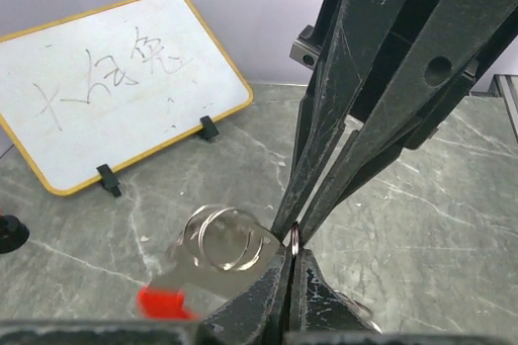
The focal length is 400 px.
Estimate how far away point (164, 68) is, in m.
0.548
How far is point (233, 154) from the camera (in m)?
0.546
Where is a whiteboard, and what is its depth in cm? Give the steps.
Position in the image: (94, 88)
Edge pixels: (79, 16), (148, 154)
Size in the image = √((148 − 79)² + (154 − 16)²) = 154 px
Actual size ≈ 21.1 cm
Distance = focal length × actual size ÷ size in the image = 400 × 21.1 ÷ 154 = 54.8 cm
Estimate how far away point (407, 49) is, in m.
0.132
